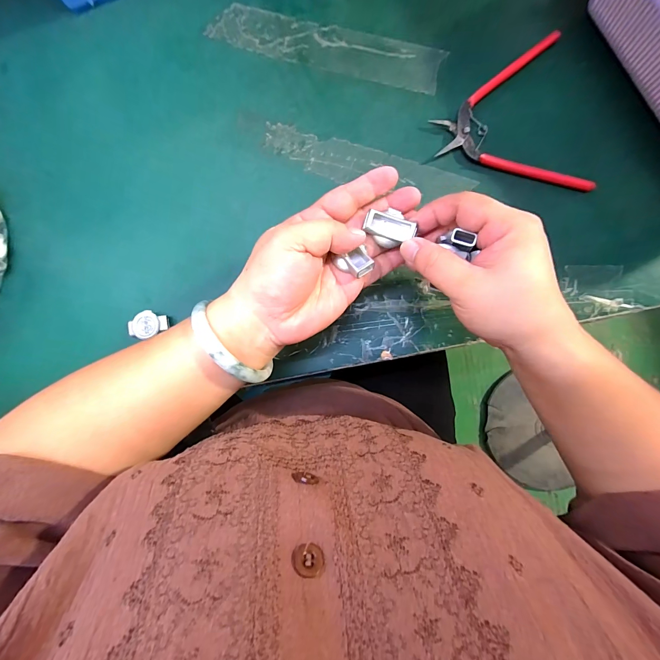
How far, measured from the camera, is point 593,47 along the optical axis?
29.1 centimetres

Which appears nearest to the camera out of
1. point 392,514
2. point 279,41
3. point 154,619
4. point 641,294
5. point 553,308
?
point 154,619

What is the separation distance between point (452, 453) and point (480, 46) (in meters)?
0.361

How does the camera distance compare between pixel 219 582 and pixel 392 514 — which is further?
pixel 392 514

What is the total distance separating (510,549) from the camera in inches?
5.88

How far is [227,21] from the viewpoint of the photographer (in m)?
0.318

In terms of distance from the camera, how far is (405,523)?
6.11 inches

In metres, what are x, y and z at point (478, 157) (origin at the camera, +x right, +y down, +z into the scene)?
(0.135, -0.156, 0.291)

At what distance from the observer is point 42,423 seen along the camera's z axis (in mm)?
191

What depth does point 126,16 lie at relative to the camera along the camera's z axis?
326mm

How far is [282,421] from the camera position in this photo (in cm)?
22.8

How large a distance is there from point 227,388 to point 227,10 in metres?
0.370

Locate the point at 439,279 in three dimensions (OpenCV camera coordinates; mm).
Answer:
(70, -32, 205)

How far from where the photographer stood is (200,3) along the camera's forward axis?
0.321 meters

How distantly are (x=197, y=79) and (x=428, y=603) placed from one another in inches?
17.45

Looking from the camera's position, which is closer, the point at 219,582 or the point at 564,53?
the point at 219,582

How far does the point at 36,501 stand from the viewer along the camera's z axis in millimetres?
170

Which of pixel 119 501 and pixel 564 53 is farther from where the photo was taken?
pixel 564 53

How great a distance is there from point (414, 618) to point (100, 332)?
34.5cm

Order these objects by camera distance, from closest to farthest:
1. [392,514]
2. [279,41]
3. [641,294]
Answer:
1. [392,514]
2. [641,294]
3. [279,41]

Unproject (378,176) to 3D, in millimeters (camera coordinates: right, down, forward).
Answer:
(33, -104, 218)

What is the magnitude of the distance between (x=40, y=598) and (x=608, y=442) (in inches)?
12.11

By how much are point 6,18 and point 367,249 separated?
1.471ft
